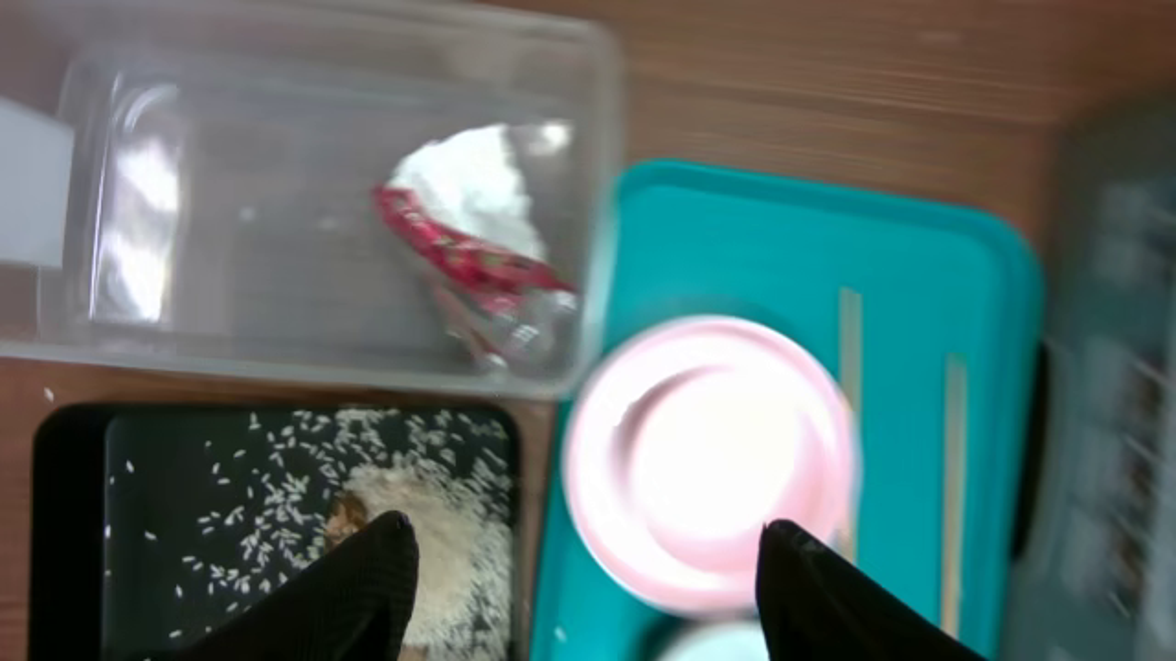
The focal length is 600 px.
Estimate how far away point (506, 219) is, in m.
0.369
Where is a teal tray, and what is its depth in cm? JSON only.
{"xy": [745, 245], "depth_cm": 39.9}
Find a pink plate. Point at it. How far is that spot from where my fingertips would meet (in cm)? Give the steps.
Where the fingertips would meet: pixel (583, 543), depth ≈ 9.5 cm
Pink plate: pixel (712, 443), depth ≈ 38.4 cm
Forward = object depth − fingertip depth = 38.4 − 9.5 = 28.9 cm
Right of the fingertips ≈ 7.9 cm
Down from the fingertips ≈ 3.8 cm
Distance = √(forward² + right² + down²) = √(28.9² + 7.9² + 3.8²) = 30.2 cm
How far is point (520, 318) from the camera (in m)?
0.315
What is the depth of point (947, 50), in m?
0.417
